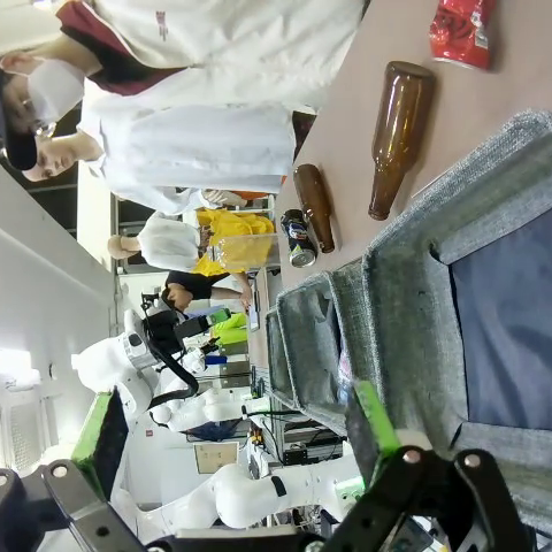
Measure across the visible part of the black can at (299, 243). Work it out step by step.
Physical size ≈ 13.3 cm
Edge pixels: (291, 209), (305, 266)
Size in the image = √((305 - 291)² + (266 - 209)²) = 59 px
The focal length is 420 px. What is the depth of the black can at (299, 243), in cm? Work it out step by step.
Distance = focal length · physical size / size in the image = 420 · 13.3 / 59 = 94.7 cm
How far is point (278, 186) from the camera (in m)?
1.353
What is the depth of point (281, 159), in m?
1.262
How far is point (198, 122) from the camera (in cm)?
116.8
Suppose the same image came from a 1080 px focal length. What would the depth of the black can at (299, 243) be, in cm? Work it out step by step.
Distance = focal length · physical size / size in the image = 1080 · 13.3 / 59 = 243.5 cm
